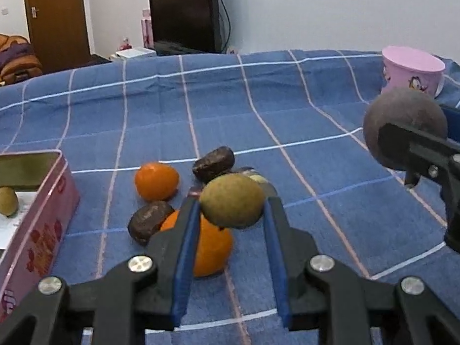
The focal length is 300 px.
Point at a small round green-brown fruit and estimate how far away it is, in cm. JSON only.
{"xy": [233, 201], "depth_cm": 11.6}
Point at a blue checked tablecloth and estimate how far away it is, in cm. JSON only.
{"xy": [288, 109], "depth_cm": 41.6}
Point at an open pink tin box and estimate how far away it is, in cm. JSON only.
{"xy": [42, 236], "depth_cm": 17.7}
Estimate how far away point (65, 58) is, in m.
3.823
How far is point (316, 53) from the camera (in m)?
0.477
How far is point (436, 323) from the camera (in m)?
0.048
